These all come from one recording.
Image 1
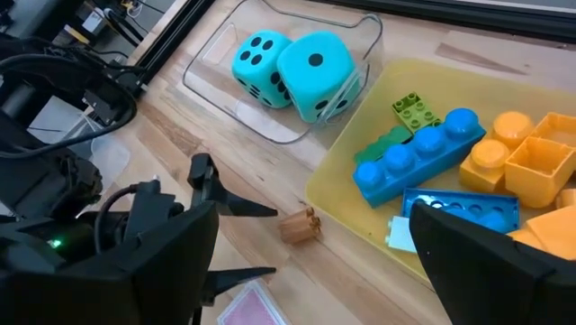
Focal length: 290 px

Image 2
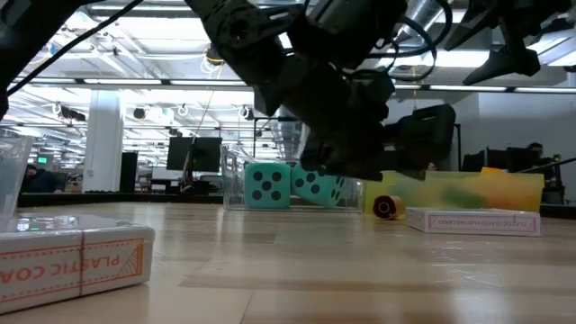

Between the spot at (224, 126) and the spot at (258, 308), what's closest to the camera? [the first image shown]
spot at (258, 308)
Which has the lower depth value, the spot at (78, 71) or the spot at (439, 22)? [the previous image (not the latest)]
spot at (439, 22)
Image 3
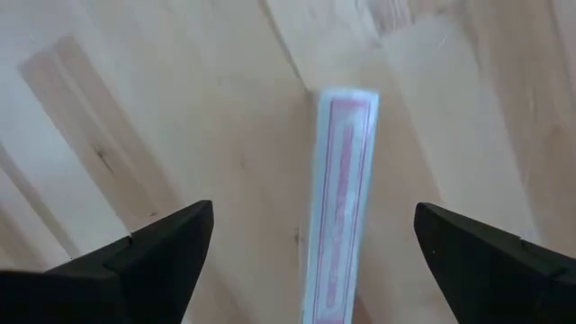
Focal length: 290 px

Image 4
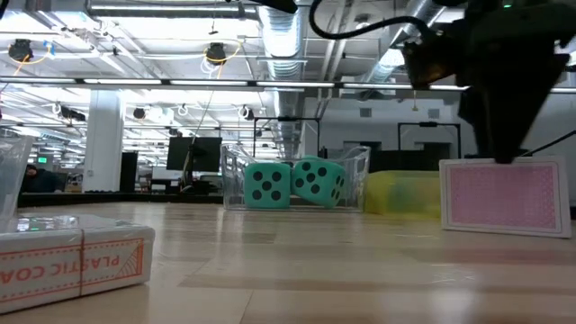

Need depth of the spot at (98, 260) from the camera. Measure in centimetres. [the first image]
6.3
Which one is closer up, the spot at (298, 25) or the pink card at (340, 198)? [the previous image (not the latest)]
pink card at (340, 198)
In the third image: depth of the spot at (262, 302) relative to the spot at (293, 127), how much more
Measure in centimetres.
3.0
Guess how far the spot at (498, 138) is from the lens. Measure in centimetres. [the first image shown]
25.0
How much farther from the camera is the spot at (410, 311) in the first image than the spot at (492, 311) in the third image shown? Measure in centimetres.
20.1
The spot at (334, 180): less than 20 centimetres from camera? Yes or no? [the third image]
Yes.
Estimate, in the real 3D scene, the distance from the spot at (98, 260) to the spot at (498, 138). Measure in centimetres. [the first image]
29.3
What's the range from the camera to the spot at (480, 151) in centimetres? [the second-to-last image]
15.9
